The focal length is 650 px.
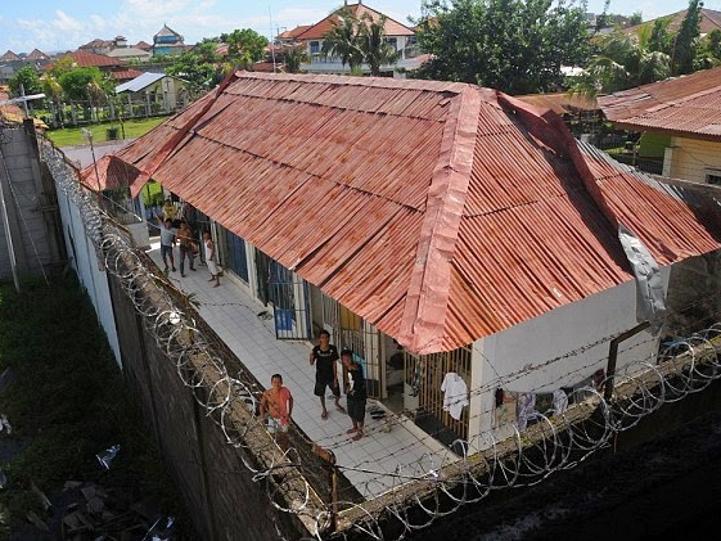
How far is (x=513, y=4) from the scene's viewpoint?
3146 centimetres

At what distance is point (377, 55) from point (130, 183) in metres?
25.8

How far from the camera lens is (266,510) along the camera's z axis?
17.3 feet

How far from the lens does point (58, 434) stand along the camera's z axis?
10.2 metres

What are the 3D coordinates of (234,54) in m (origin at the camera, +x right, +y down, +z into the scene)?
(-10.58, -18.12, 54.34)

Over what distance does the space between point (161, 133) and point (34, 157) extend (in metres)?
4.03

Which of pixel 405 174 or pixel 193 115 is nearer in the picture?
pixel 405 174

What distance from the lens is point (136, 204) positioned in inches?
677

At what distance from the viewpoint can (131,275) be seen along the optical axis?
915 cm

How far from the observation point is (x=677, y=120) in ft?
43.7

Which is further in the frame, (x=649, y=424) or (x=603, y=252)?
(x=603, y=252)

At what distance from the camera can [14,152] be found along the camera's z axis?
55.8 ft

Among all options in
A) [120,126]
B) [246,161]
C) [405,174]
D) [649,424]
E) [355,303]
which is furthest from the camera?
[120,126]

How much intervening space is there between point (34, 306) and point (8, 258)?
10.8 feet

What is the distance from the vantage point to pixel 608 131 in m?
28.7

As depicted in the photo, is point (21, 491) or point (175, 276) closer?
point (21, 491)

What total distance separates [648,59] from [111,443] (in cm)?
1965

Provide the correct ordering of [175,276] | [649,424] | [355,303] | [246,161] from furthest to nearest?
[175,276] > [246,161] > [355,303] > [649,424]

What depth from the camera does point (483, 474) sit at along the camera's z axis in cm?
517

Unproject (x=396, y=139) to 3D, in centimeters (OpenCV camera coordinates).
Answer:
(55, -202, 1003)

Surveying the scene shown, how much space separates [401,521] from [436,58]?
3166 centimetres

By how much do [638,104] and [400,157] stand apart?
27.2ft

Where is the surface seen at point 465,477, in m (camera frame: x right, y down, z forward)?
(0.81, 1.59, 5.01)
